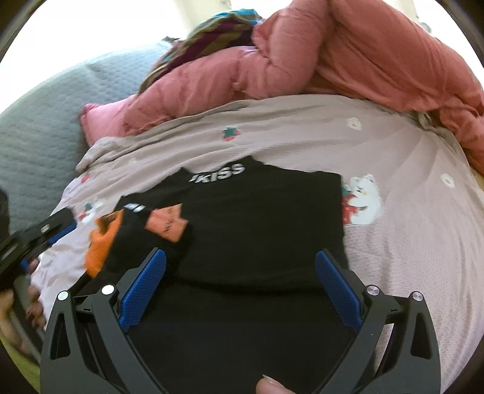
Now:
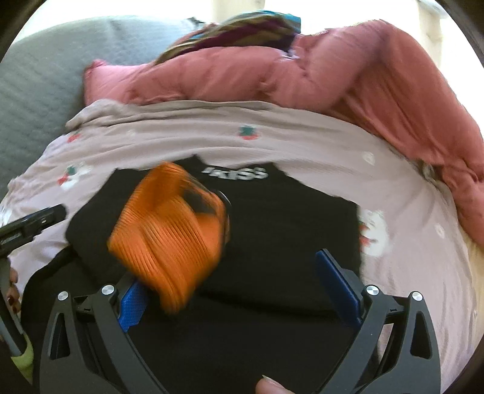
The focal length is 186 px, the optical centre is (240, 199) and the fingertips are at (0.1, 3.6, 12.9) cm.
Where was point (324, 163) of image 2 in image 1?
[303, 142]
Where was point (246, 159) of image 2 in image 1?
[226, 159]
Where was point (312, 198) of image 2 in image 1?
[291, 179]
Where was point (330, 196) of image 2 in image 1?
[308, 173]
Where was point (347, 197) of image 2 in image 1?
[328, 169]
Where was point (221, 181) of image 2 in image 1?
[204, 185]
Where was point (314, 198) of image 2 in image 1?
[292, 179]
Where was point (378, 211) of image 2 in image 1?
[367, 176]
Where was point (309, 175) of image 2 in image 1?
[289, 158]
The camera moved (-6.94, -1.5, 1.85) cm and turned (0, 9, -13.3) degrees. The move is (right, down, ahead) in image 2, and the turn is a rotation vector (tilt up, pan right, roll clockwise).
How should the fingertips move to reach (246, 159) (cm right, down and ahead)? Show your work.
Same point in image 1: (226, 159)
Lens distortion: small
Corrected for the turn = (226, 159) rotated by (0, -9, 13.3) degrees = (206, 153)
Shift in x = 206 - 246 = -40 px
Pixels from centre = 206 - 240 = -34 px
Depth = (focal length * move right - pixels from centre * move ahead) / shift = (186 * (-6.94) - (-34) * 1.85) / (-40) = (-1290.84 - (-62.9)) / (-40) = -1227.94 / (-40) = 30.7 cm
Right of the camera = (x - centre x) * depth / focal length = (246 - 240) * 30.7 / 186 = 1.0 cm
Down from the camera = (y - centre y) * depth / focal length = (159 - 199) * 30.7 / 186 = -6.6 cm
Offset = (right, down, depth) - fingertips = (1.0, -6.6, 30.7) - (0.1, 3.6, 12.9) = (0.9, -10.2, 17.8) cm
Between the fingers? no
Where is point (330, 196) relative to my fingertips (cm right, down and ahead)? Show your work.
Same point in image 1: (308, 173)
Lens distortion: too large to triangulate
Depth by eye: about 25.7 cm
Right of the camera: about 13.6 cm
Down from the camera: about -0.4 cm
Offset = (right, down, depth) - fingertips = (13.6, -0.4, 25.7) - (0.1, 3.6, 12.9) = (13.5, -4.0, 12.8) cm
Between the fingers? no
